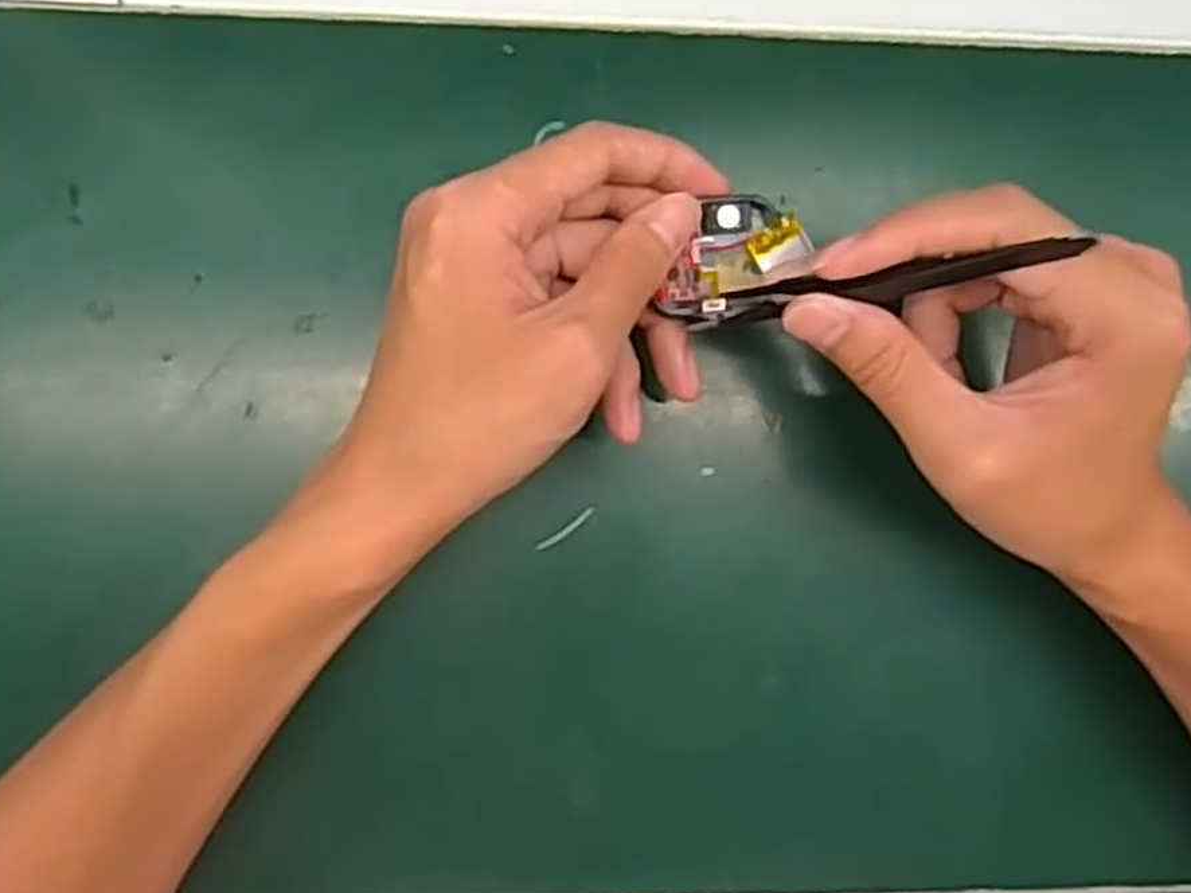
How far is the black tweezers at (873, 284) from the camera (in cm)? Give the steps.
Edges: (693, 318), (1079, 257)
Physical size parallel to the image plane ≈ 10.7 cm
Apparent size = √((1079 - 693)² + (318 - 257)²) = 391 px
Focal length ≈ 1060 px
Depth = focal length · physical size / apparent size = 1060 · 10.7 / 391 = 29.0 cm
